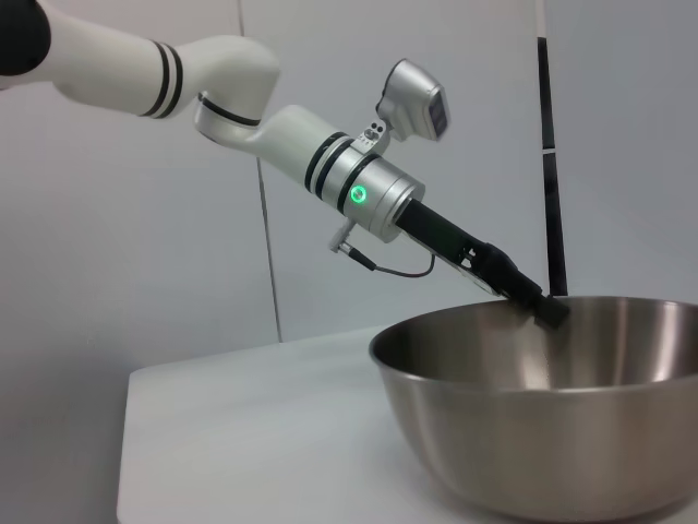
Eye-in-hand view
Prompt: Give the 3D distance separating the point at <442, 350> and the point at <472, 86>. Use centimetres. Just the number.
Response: 50.3

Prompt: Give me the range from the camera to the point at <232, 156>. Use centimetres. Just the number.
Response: 80.1

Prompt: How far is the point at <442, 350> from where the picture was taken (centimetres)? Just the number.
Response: 49.8

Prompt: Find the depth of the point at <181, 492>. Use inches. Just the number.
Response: 17.2

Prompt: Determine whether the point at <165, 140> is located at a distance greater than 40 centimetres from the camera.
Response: yes

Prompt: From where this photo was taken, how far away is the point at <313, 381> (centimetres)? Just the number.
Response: 66.0

